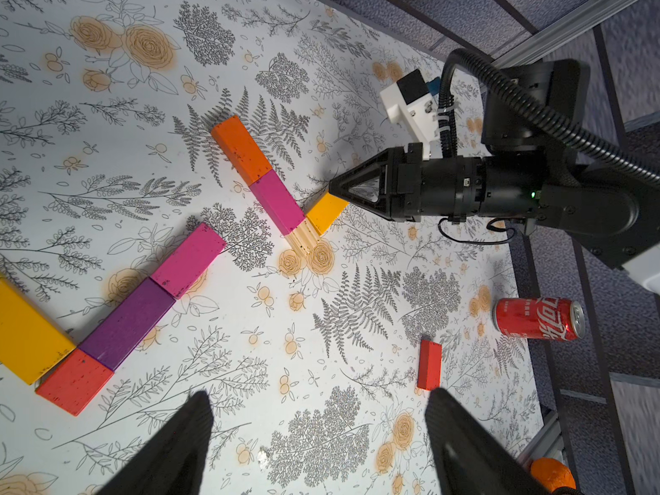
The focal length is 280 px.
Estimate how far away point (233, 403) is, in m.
0.257
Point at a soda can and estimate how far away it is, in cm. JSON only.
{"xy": [537, 318], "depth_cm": 46.4}
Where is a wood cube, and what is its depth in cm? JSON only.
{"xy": [302, 242], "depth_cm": 30.5}
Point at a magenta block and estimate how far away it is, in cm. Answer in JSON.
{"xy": [277, 204], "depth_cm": 29.5}
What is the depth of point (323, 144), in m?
0.360
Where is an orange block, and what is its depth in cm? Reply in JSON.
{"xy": [243, 149], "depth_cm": 28.2}
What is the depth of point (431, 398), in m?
0.092
